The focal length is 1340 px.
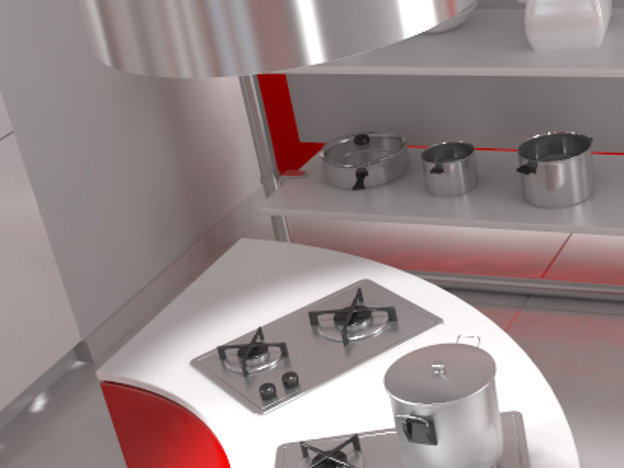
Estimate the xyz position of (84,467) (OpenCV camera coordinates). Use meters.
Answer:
(-0.69, 0.71, 4.16)

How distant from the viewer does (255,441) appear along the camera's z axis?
8.23 feet

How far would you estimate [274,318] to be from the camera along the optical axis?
2921mm

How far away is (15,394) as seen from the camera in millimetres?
4441

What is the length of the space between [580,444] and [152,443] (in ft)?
4.65

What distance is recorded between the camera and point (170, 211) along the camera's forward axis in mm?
5125

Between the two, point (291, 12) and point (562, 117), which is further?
point (562, 117)

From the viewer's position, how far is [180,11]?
6.37 feet

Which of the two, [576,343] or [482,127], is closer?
[576,343]

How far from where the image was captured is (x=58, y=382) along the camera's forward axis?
467 centimetres

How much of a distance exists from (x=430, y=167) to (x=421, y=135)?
1.59 feet

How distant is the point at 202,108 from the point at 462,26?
51.2 inches

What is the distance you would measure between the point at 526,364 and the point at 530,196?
69.0 inches

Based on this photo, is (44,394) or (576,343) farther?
(44,394)

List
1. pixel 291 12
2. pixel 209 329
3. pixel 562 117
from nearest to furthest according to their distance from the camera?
1. pixel 291 12
2. pixel 209 329
3. pixel 562 117

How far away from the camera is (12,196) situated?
4.40 metres

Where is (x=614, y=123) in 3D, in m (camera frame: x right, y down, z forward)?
(1.02, -0.38, 4.49)

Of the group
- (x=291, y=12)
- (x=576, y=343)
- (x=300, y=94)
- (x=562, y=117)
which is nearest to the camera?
(x=291, y=12)

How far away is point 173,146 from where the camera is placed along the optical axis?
202 inches

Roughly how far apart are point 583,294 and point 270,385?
2.08 m

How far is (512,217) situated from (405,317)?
1.49 meters

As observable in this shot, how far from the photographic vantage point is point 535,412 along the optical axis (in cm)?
241

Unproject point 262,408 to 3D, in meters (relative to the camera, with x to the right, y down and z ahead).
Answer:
(-0.09, 0.34, 2.60)
